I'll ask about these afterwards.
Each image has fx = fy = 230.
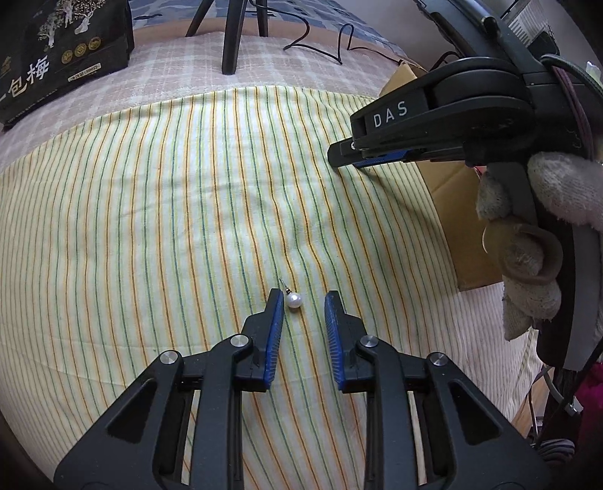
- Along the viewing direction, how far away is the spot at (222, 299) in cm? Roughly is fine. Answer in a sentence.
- The range from the camera to the spot at (222, 299) is 12 cm.
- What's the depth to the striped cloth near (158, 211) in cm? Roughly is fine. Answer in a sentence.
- From where the picture was taken, the striped cloth near (158, 211) is about 12 cm away.
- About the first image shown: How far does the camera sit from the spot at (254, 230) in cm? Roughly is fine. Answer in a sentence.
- The depth of the spot at (254, 230) is 14 cm.
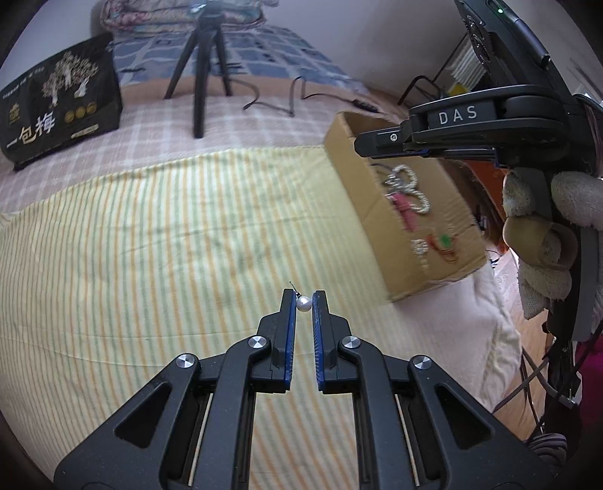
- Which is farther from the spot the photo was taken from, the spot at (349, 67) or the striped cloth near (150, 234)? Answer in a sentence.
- Checking the spot at (349, 67) against the striped cloth near (150, 234), the farther from the camera turns out to be the spot at (349, 67).
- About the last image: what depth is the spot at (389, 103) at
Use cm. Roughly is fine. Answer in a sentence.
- In camera coordinates, the spot at (389, 103) has a depth of 157 cm.
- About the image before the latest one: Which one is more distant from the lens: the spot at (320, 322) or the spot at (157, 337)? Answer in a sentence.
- Checking the spot at (320, 322) against the spot at (157, 337), the farther from the camera turns out to be the spot at (320, 322).
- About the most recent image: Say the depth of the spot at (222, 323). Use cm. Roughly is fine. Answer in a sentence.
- From where the picture was taken, the spot at (222, 323) is about 17 cm away.
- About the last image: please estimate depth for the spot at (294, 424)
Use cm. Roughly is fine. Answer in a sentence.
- Seen from the camera, the spot at (294, 424) lies at a depth of 15 cm.
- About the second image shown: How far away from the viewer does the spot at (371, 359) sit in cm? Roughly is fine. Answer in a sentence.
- The spot at (371, 359) lies at roughly 6 cm from the camera.
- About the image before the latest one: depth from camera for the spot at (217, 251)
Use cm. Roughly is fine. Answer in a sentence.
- The spot at (217, 251) appears at a camera distance of 12 cm.
